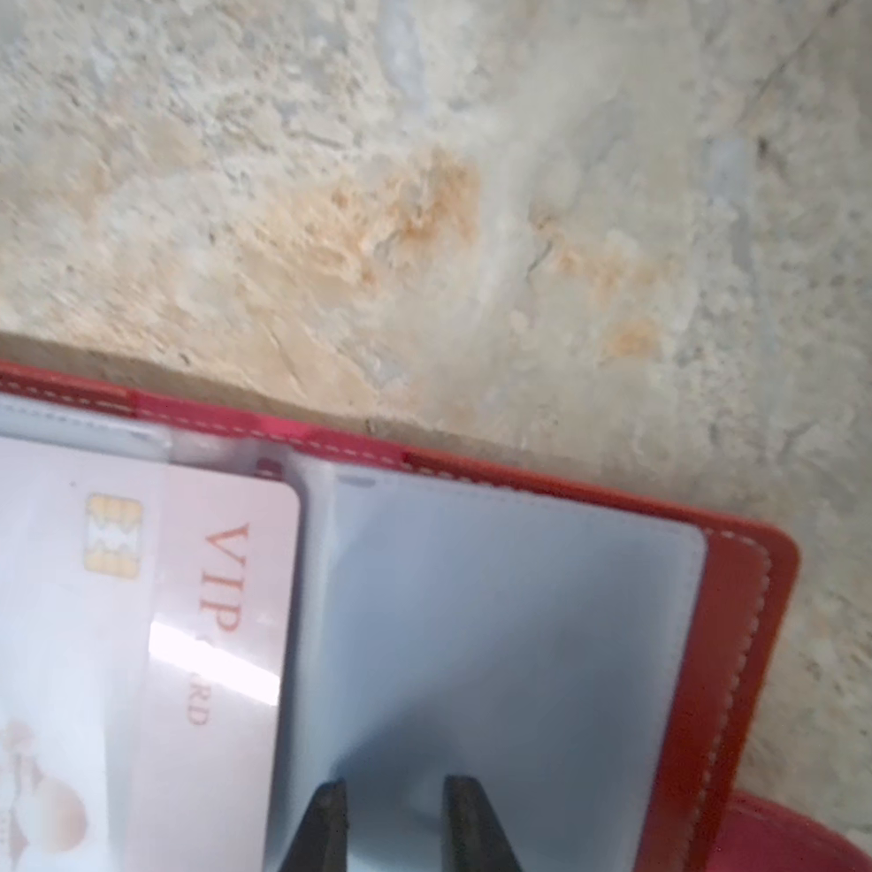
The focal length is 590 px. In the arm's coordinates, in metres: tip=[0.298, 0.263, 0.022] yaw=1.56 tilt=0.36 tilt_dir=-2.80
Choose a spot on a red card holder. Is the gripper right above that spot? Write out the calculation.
Red card holder: at (733, 857)
Where the gripper would land: (391, 798)
Error right in the image ≈ 0.056 m
Error up in the image ≈ -0.008 m
Image right, in the arm's axes = (cos(yaw), sin(yaw)) = (cos(1.56), sin(1.56)) = (0.011, 1.000)
Image up, in the arm's axes = (-sin(yaw), cos(yaw)) = (-1.000, 0.011)
Move = error right × image right + error up × image up = 0.056 × (0.011, 1.000) + (-0.008) × (-1.000, 0.011) = (0.009, 0.056) m
New position = tip + move = (0.298, 0.263) + (0.009, 0.056) = (0.307, 0.319) m
Length of the move = √(0.009² + 0.056²) = 0.057 m
Lined up (within 0.02 m)? 0.057 ≥ 0.02, so no
